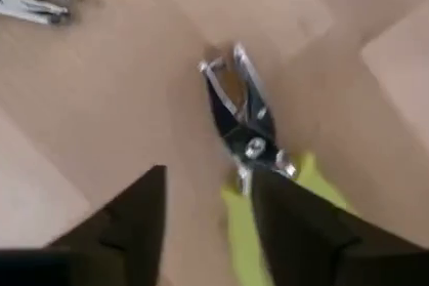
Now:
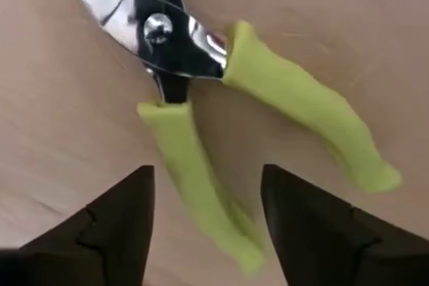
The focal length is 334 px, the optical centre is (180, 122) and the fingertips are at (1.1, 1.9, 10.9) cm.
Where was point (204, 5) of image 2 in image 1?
[288, 136]
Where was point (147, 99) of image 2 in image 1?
[229, 189]
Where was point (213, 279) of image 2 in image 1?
out of view
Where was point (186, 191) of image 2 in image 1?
[236, 260]
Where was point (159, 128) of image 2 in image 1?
[232, 209]
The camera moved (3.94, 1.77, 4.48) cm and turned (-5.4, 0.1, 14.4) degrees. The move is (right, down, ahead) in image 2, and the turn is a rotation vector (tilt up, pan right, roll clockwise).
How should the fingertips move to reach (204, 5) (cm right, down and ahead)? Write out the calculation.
In image 1: (288, 136)
Lens distortion: small
Corrected for the turn = (288, 136) rotated by (5.4, -0.1, -14.4) degrees = (284, 77)
Parallax in x = 284 − 204 = 80 px
Pixels from centre = 284 − 180 = 104 px
Depth = (focal length × move right − pixels from centre × move ahead) / parallax = (334 × 3.94 − 104 × 4.48) / 80 = (1315.96 − 465.92) / 80 = 850.04 / 80 = 10.6 cm
Right of the camera = (x − centre x) × depth / focal length = (204 − 180) × 10.6 / 334 = 0.8 cm
Down from the camera = (y − centre y) × depth / focal length = (5 − 122) × 10.6 / 334 = -3.7 cm
Offset = (right, down, depth) − fingertips = (0.8, -3.7, 10.6) − (1.1, 1.9, 10.9) = (-0.3, -5.6, -0.3) cm
Between the fingers? no
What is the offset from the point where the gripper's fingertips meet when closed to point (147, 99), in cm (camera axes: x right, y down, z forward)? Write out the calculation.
In image 1: (229, 189)
Lens distortion: small
Corrected for the turn = (229, 189) rotated by (5.4, -0.1, -14.4) degrees = (239, 143)
Parallax in x = 239 − 147 = 92 px
Pixels from centre = 239 − 180 = 59 px
Depth = (focal length × move right − pixels from centre × move ahead) / parallax = (334 × 3.94 − 59 × 4.48) / 92 = (1315.96 − 264.32) / 92 = 1051.64 / 92 = 11.4 cm
Right of the camera = (x − centre x) × depth / focal length = (147 − 180) × 11.4 / 334 = -1.1 cm
Down from the camera = (y − centre y) × depth / focal length = (99 − 122) × 11.4 / 334 = -0.8 cm
Offset = (right, down, depth) − fingertips = (-1.1, -0.8, 11.4) − (1.1, 1.9, 10.9) = (-2.2, -2.7, 0.5) cm
Between the fingers? no
